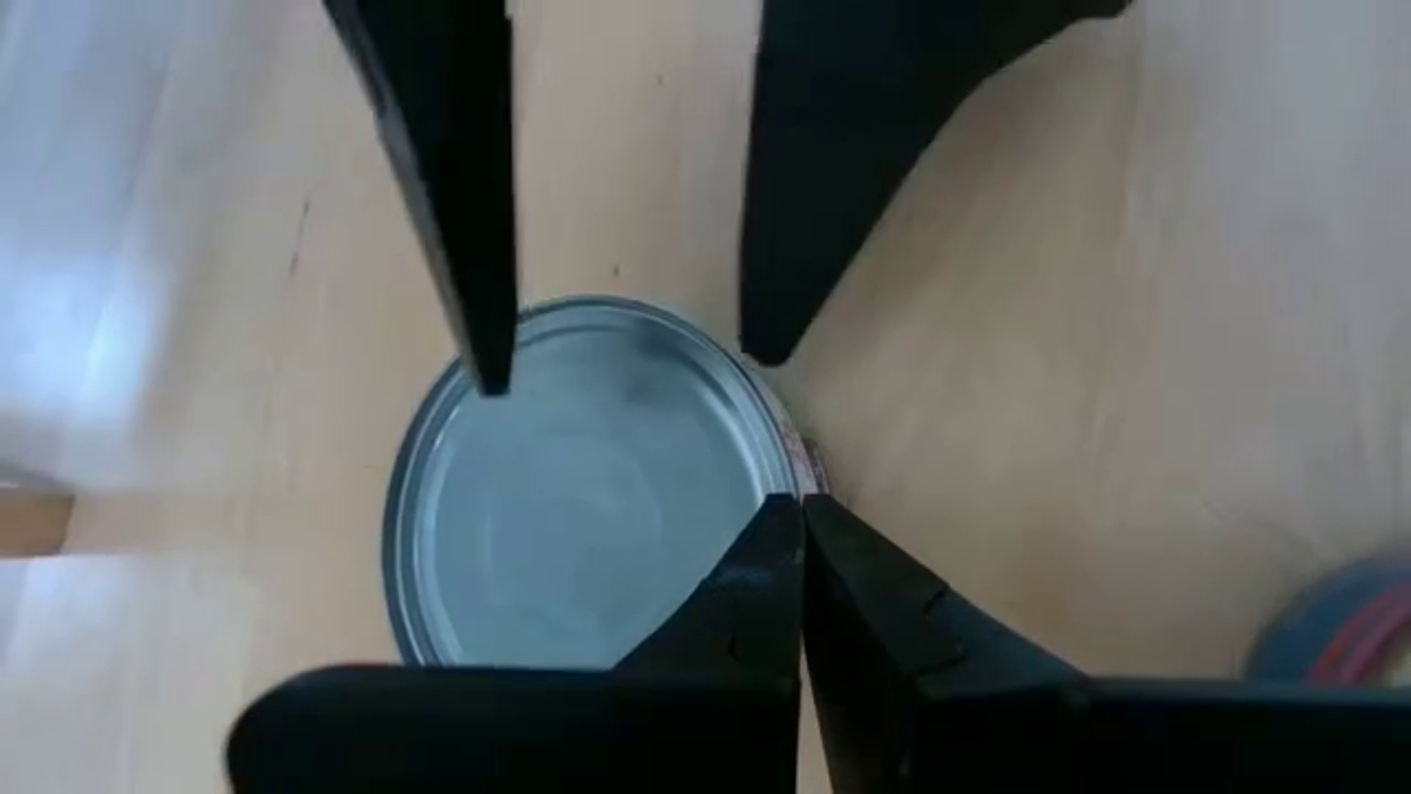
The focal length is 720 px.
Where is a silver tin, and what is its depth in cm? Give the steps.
Pixel: (580, 486)
Endpoints: (398, 632), (723, 350)
Apparent span = sqrt((723 - 398)**2 + (632 - 350)**2) = 430 px
Real span ~ 8.3 cm
Depth = focal length * real span / apparent span = 720 * 8.3 / 430 = 13.9 cm
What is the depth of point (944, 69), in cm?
10.4
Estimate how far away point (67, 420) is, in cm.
22.0
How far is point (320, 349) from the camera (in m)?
0.20
